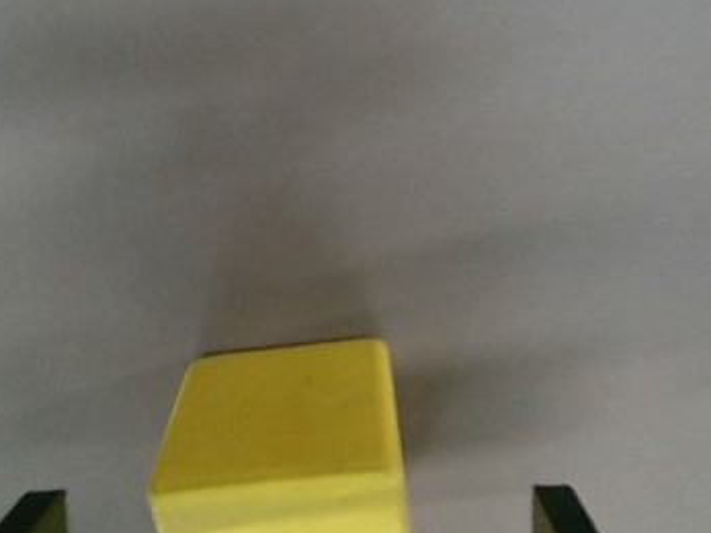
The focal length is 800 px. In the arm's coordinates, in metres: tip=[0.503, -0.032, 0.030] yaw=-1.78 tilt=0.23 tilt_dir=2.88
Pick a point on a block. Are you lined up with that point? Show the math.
Block: pixel (291, 499)
Going straight down, the gripper lands at: (301, 503)
Gap right in the picture ~ -0.001 m
Gap up in the picture ~ 0.007 m
Picture right, in the arm's axes = (cos(yaw), sin(yaw)) = (cos(-1.78), sin(-1.78)) = (-0.208, -0.978)
Picture up, in the arm's axes = (-sin(yaw), cos(yaw)) = (0.978, -0.208)
Move = gap right * picture right + gap up * picture up = -0.001 * (-0.208, -0.978) + 0.007 * (0.978, -0.208) = (0.007, 0.000) m
Goal = tip + move = (0.503, -0.032) + (0.007, 0.000) = (0.510, -0.032) m
Length of the move = sqrt(0.007**2 + 0.000**2) = 0.007 m
Lined up (within 0.02 m)? 0.007 < 0.02, so yes
